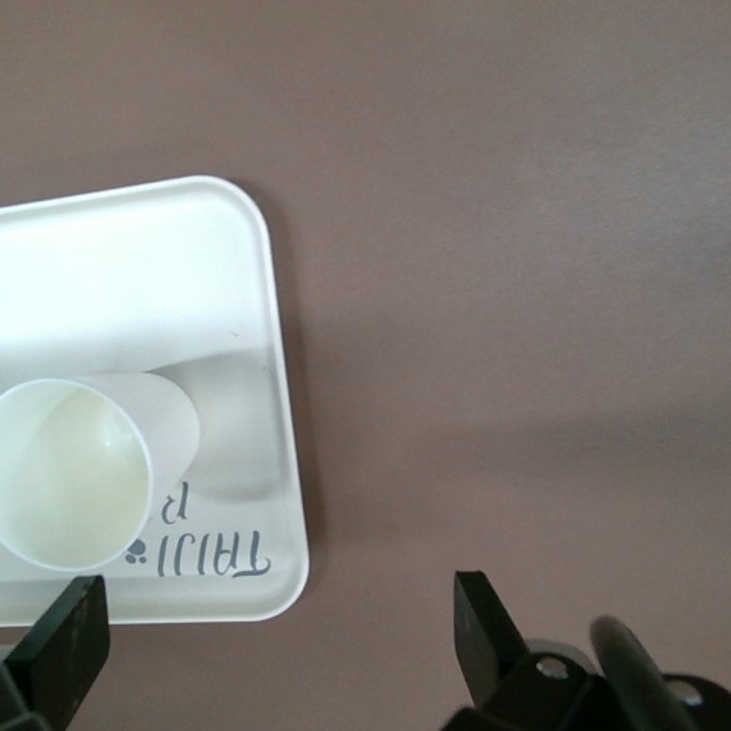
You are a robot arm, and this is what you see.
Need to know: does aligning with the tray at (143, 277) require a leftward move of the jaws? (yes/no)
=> yes
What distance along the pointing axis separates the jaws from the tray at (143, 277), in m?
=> 0.143
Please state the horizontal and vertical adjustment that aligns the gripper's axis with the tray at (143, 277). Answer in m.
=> left 0.075, up 0.089
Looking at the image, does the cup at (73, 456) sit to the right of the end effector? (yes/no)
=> no
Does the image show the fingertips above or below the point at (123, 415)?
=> below
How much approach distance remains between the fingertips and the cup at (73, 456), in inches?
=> 4.7
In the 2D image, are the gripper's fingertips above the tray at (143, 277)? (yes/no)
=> no
